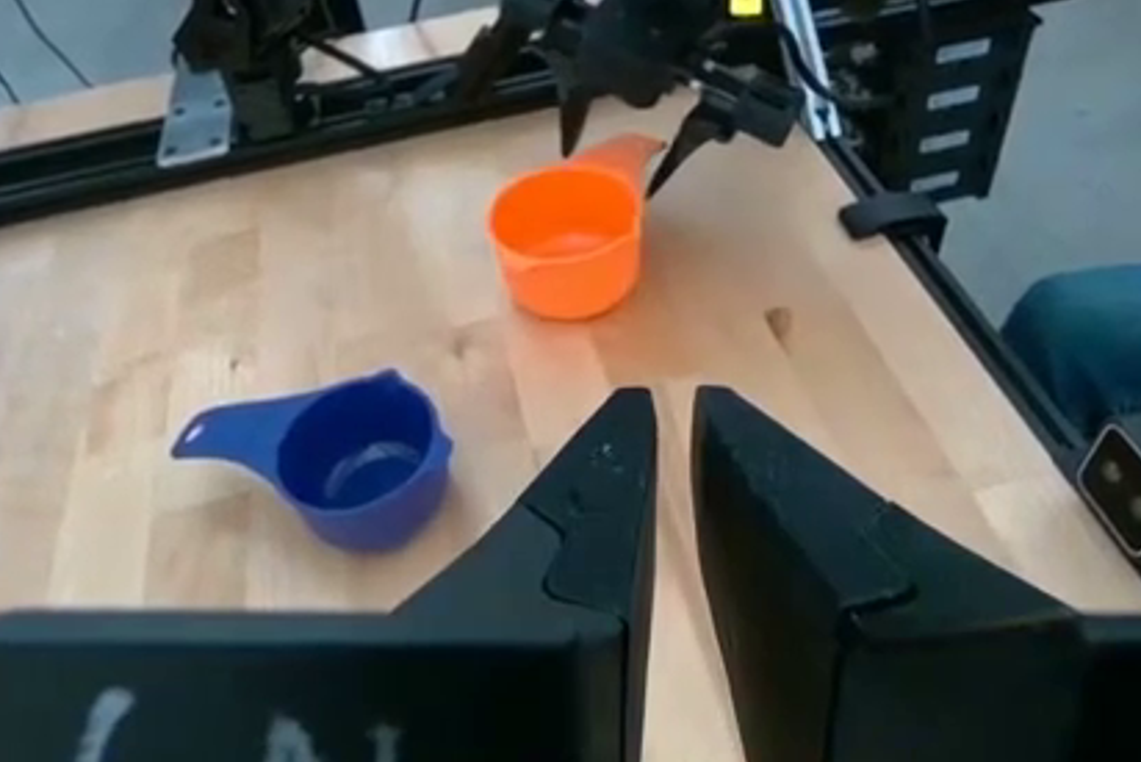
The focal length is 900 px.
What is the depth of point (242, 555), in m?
0.42
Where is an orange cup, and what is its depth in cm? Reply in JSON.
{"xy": [569, 214], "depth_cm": 53.5}
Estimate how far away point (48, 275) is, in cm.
59.0
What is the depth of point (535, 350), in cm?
50.1
